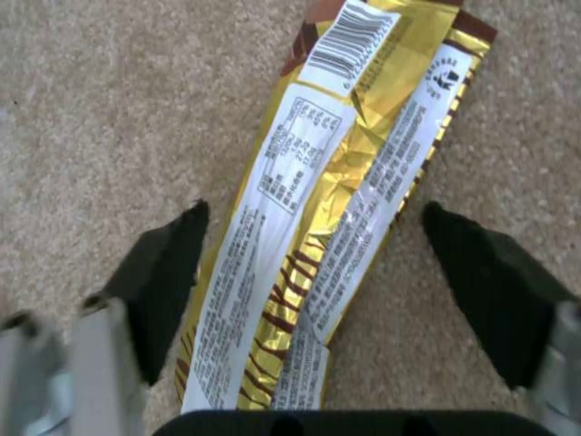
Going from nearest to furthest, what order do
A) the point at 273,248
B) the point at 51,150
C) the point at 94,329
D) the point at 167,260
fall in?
1. the point at 94,329
2. the point at 167,260
3. the point at 273,248
4. the point at 51,150

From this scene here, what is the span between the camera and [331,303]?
116mm

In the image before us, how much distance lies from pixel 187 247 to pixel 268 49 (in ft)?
0.291

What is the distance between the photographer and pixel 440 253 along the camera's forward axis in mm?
112

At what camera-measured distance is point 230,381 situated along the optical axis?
0.374 ft

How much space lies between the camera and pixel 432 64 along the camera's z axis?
11.9 cm

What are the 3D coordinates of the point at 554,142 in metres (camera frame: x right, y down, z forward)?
(0.101, -0.022, 0.112)

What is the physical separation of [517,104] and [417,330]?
3.09 inches

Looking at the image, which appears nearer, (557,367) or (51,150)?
(557,367)

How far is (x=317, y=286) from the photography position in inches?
4.59

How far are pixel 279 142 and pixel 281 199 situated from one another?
20mm

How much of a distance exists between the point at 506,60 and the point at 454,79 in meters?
0.023

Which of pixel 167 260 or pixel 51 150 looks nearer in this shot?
pixel 167 260

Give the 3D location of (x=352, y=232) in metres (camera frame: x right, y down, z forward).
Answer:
(0.025, 0.004, 0.117)

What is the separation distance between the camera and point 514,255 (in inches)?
3.35

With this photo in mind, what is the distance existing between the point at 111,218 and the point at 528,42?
0.210 meters

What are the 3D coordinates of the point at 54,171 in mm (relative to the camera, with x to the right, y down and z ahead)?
(-147, -22, 183)

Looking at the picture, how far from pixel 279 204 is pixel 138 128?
10.3cm

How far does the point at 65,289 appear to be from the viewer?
170 mm

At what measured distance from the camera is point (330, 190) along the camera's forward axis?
113mm

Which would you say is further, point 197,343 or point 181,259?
point 197,343

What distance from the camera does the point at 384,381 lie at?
4.82 inches

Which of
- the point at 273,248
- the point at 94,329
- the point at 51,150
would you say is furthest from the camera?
the point at 51,150
